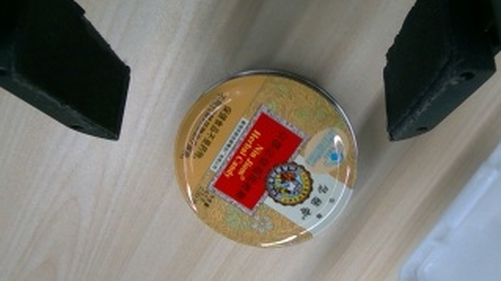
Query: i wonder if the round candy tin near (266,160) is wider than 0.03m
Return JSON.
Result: {"answer": true}
